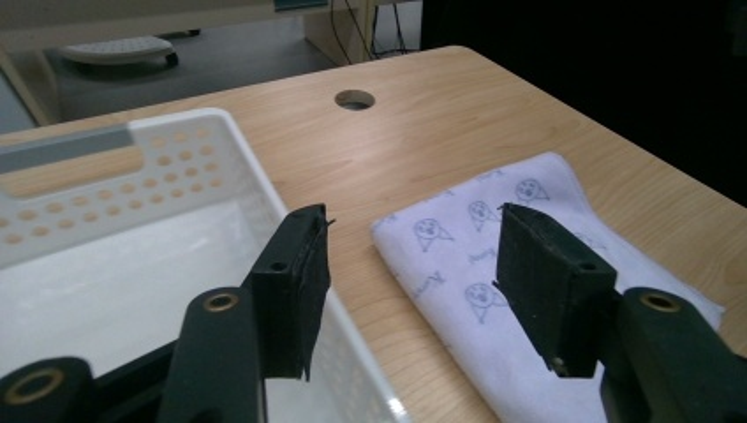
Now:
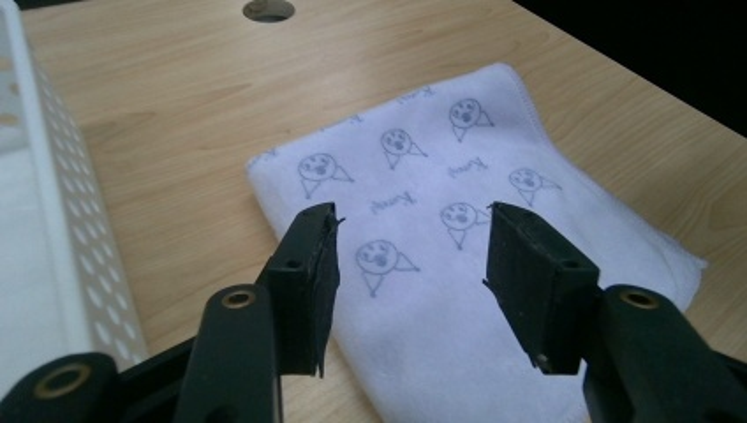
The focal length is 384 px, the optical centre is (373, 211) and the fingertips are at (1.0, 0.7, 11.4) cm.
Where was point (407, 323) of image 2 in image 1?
[510, 341]
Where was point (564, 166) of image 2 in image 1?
[605, 230]
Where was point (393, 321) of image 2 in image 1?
[500, 340]
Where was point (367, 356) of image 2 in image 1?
[482, 364]
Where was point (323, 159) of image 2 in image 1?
[431, 223]
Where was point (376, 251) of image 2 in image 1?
[478, 291]
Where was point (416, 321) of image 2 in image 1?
[515, 339]
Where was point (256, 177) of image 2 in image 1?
[381, 234]
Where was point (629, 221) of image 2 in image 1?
[661, 274]
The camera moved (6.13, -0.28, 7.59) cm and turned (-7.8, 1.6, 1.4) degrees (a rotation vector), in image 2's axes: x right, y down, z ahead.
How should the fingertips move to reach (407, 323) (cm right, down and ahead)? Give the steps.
Same point in image 1: (510, 341)
Lens distortion: small
With the camera's turn undone = (510, 341) rotated by (7.8, -1.6, -1.4) degrees = (496, 281)
Shift in x = 496 - 407 = 89 px
Pixels from centre = 496 - 373 = 123 px
Depth = (focal length · move right - pixels from centre · move ahead) / shift = (384 · 6.13 - 123 · 7.59) / 89 = (2353.92 - 933.57) / 89 = 1420.35 / 89 = 16.0 cm
Right of the camera = (x - centre x) · depth / focal length = (407 - 373) · 16.0 / 384 = 1.4 cm
Down from the camera = (y - centre y) · depth / focal length = (323 - 211) · 16.0 / 384 = 4.7 cm
Offset = (right, down, depth) - fingertips = (1.4, 4.7, 16.0) - (1.0, 0.7, 11.4) = (0.4, 4.0, 4.6) cm
Between the fingers? no
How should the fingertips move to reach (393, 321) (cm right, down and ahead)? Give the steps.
Same point in image 1: (500, 340)
Lens distortion: small
With the camera's turn undone = (500, 340) rotated by (7.8, -1.6, -1.4) degrees = (486, 280)
Shift in x = 486 - 393 = 93 px
Pixels from centre = 486 - 373 = 113 px
Depth = (focal length · move right - pixels from centre · move ahead) / shift = (384 · 6.13 - 113 · 7.59) / 93 = (2353.92 - 857.67) / 93 = 1496.25 / 93 = 16.1 cm
Right of the camera = (x - centre x) · depth / focal length = (393 - 373) · 16.1 / 384 = 0.8 cm
Down from the camera = (y - centre y) · depth / focal length = (321 - 211) · 16.1 / 384 = 4.6 cm
Offset = (right, down, depth) - fingertips = (0.8, 4.6, 16.1) - (1.0, 0.7, 11.4) = (-0.2, 3.9, 4.7) cm
Between the fingers? no
